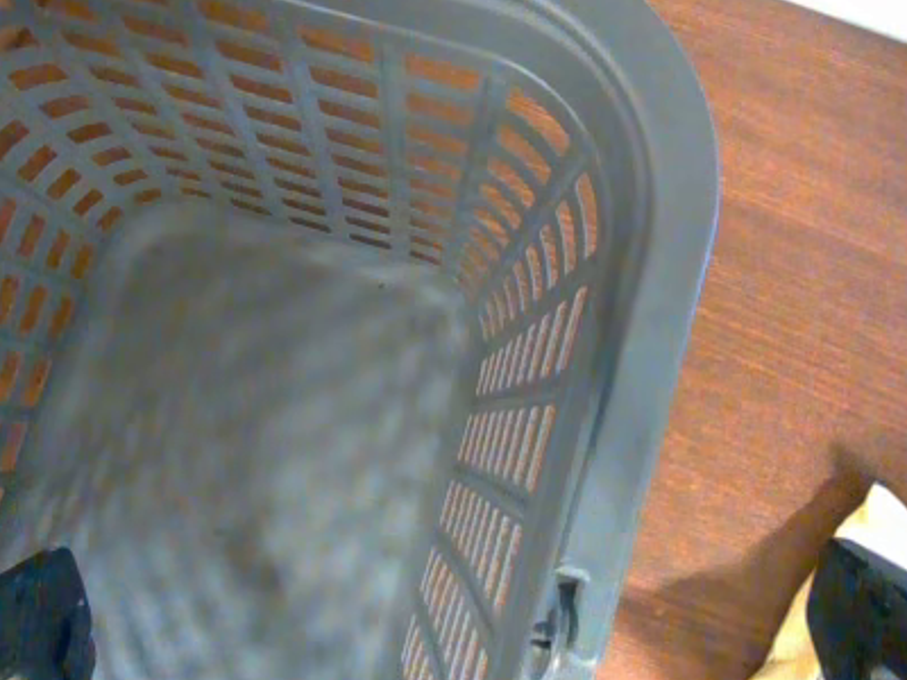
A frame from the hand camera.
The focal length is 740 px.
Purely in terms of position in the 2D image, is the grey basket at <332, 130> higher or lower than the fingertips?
higher

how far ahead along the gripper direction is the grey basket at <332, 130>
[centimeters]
roughly 23.8 centimeters

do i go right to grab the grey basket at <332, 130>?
no

